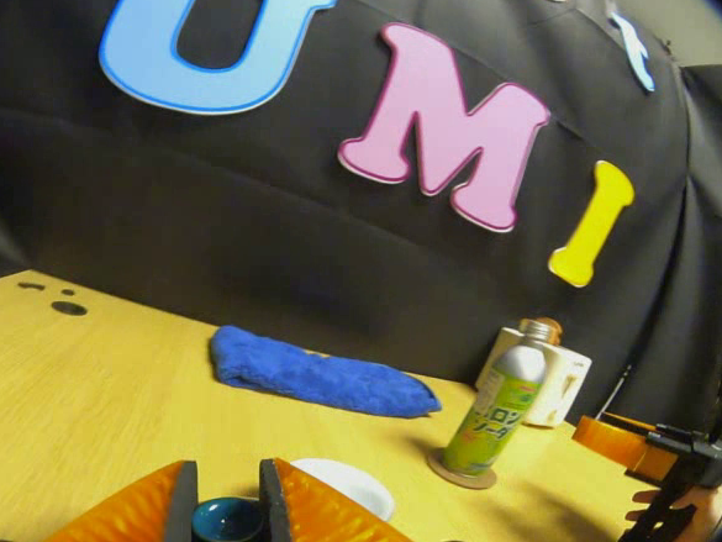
Question: How far into the scene is point [501, 110], counting from the camera? Roughly is fine. Reply in plain English.
Answer: That's 0.63 metres.

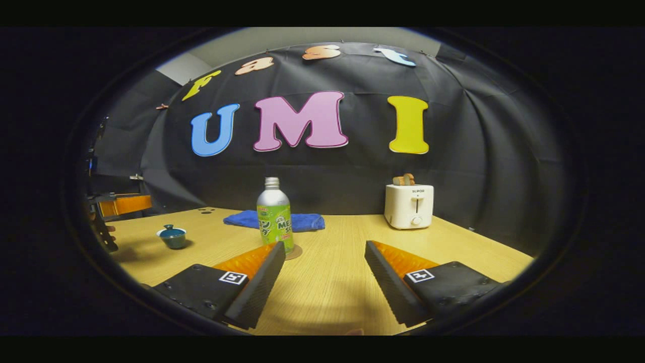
Question: How far into the scene is point [389, 201], counting from the camera? Roughly is fine. Reply in plain English.
Answer: That's 0.50 metres.

